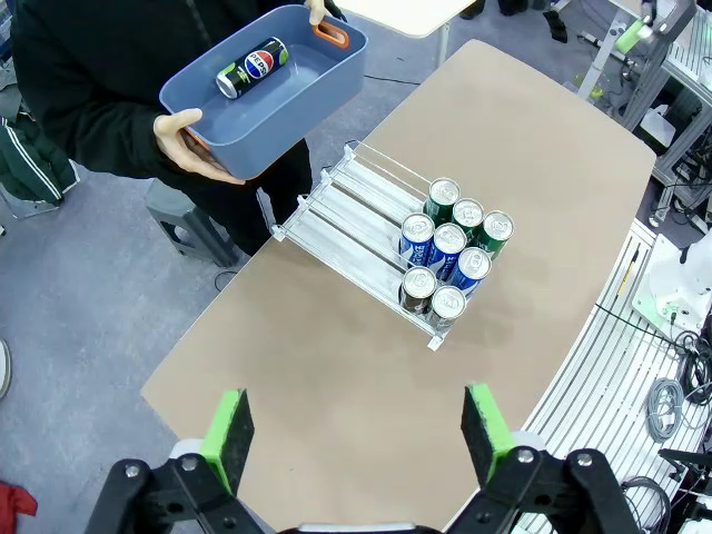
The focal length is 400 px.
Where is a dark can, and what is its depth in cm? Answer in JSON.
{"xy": [418, 284], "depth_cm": 60.2}
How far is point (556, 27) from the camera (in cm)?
211.4
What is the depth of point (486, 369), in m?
0.67
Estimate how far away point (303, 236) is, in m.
0.77
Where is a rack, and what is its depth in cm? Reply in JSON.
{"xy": [347, 223], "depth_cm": 77.4}
